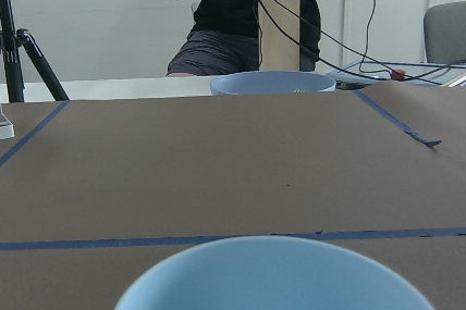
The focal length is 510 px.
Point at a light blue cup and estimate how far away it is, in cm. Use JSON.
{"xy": [257, 82], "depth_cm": 88.2}
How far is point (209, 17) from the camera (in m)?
1.640
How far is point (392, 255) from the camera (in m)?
0.300
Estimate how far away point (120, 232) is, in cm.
34.0
